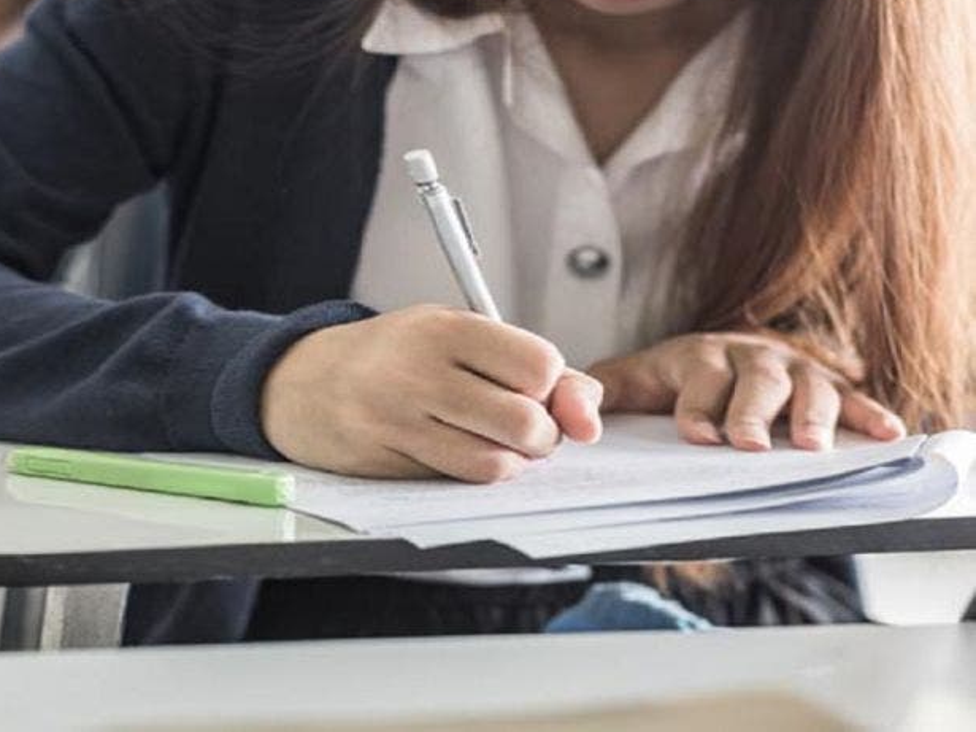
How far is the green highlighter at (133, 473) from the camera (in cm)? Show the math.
Edge pixels: (7, 457), (293, 491)
Actual size ~ 10.4 cm
Size in pixels = sqrt((293 - 7)**2 + (491 - 457)**2) = 288 px
Focal length ~ 4490 px
Depth = focal length * actual size / size in pixels = 4490 * 10.4 / 288 = 162.1 cm
